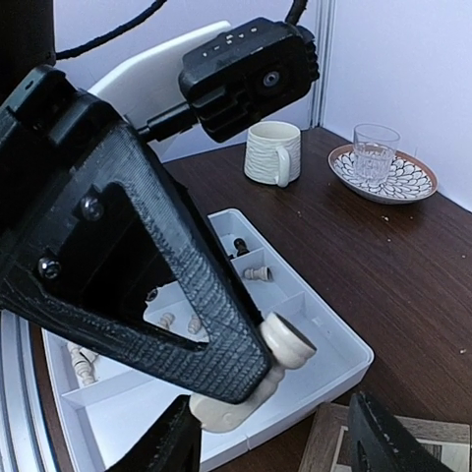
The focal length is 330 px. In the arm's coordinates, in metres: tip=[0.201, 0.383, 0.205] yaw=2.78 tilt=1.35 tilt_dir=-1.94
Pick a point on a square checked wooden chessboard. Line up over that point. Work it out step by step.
Square checked wooden chessboard: pixel (467, 447)
Spot straight below the gripper: (275, 411)
Error right in the image ≈ 0.172 m
Error up in the image ≈ 0.018 m, ignoring height (the point only appears below the landing spot because of the viewpoint)
Image right, in the arm's axes = (cos(yaw), sin(yaw)) = (cos(2.78), sin(2.78)) = (-0.935, 0.354)
Image up, in the arm's axes = (-sin(yaw), cos(yaw)) = (-0.354, -0.935)
Move = error right × image right + error up × image up = 0.172 × (-0.935, 0.354) + 0.018 × (-0.354, -0.935) = (-0.167, 0.044) m
New position = tip + move = (0.201, 0.383) + (-0.167, 0.044) = (0.034, 0.427) m
Distance to move = √((-0.167)² + 0.044²) = 0.173 m
Lined up already (within 0.02 m)? 0.173 ≥ 0.02, so no
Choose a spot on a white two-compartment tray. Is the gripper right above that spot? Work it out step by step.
White two-compartment tray: pixel (109, 413)
Spot straight below the gripper: (275, 411)
Error right in the image ≈ -0.145 m
Error up in the image ≈ 0.061 m
Image right, in the arm's axes = (cos(yaw), sin(yaw)) = (cos(2.78), sin(2.78)) = (-0.935, 0.354)
Image up, in the arm's axes = (-sin(yaw), cos(yaw)) = (-0.354, -0.935)
Move = error right × image right + error up × image up = -0.145 × (-0.935, 0.354) + 0.061 × (-0.354, -0.935) = (0.114, -0.108) m
New position = tip + move = (0.201, 0.383) + (0.114, -0.108) = (0.315, 0.275) m
Distance to move = √(0.114² + (-0.108)²) = 0.157 m
Lined up (within 0.02 m)? 0.157 ≥ 0.02, so no
